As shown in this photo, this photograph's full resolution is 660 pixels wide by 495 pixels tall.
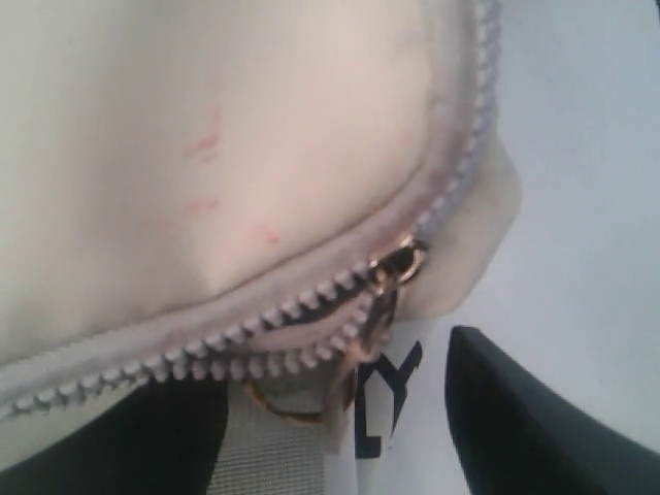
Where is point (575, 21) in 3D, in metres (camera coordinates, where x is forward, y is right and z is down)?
(0.331, 0.160, -0.131)

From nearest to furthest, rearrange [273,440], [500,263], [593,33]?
[273,440], [500,263], [593,33]

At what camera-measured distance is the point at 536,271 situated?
0.248 m

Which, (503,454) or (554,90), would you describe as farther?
(554,90)

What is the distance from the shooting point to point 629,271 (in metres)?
0.285

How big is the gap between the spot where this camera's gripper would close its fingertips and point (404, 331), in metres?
0.083

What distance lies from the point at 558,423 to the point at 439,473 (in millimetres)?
130

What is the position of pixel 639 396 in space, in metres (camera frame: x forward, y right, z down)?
(0.261, 0.159, 0.088)

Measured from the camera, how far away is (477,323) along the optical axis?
0.221m

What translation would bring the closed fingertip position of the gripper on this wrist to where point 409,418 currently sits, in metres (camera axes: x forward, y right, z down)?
(0.072, 0.029, 0.041)

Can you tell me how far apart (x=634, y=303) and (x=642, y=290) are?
13 mm

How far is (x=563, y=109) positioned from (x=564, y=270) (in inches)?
3.90

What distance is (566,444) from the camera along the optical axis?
0.235 ft

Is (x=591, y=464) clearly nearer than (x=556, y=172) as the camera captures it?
Yes

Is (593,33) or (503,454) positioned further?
(593,33)

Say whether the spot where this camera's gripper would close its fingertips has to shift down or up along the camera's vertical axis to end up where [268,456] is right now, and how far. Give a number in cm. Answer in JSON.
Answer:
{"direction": "down", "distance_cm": 3.7}

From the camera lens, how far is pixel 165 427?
80mm

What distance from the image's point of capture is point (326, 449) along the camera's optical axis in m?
0.160

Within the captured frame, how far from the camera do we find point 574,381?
0.790ft

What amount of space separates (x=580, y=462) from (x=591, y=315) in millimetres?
218

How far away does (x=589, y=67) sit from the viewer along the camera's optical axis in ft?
1.058

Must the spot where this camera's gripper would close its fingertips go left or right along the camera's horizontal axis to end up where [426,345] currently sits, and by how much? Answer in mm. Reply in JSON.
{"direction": "right", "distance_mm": 38}

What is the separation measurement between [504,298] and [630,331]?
0.091m

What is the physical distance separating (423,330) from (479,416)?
0.347 feet

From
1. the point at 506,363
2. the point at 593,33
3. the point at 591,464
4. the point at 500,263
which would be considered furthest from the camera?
the point at 593,33

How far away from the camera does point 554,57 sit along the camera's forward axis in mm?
307

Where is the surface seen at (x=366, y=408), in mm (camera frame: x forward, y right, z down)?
(178, 13, 64)
